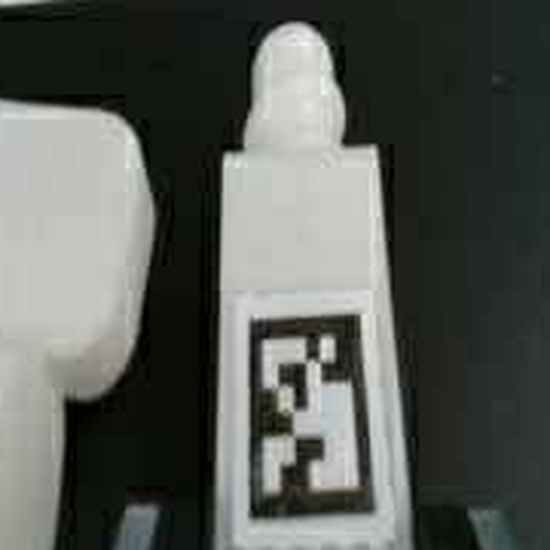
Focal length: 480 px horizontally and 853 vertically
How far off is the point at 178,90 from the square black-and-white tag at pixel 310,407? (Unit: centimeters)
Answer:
9
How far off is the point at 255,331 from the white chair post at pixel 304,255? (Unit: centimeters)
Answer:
1
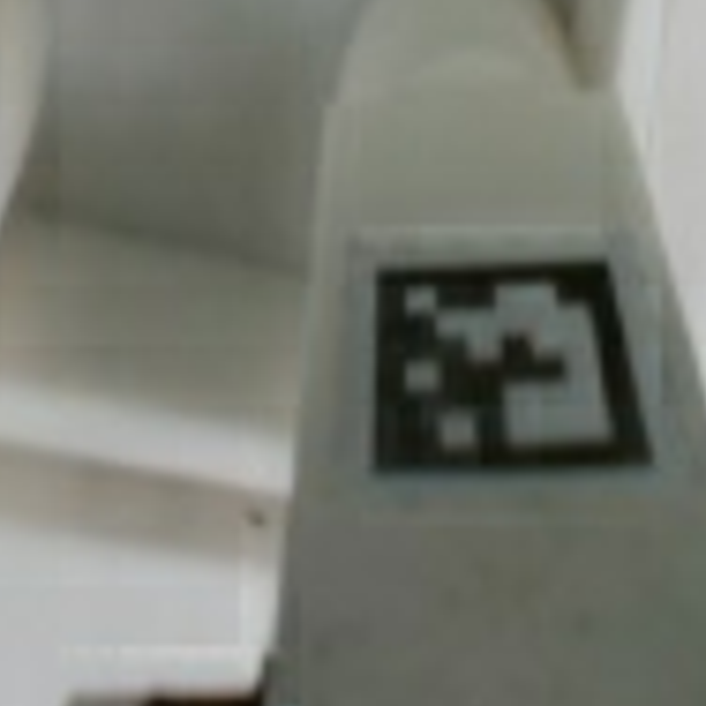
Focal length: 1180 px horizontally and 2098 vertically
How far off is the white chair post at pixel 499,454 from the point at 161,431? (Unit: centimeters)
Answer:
7
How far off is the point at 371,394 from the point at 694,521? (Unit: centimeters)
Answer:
2
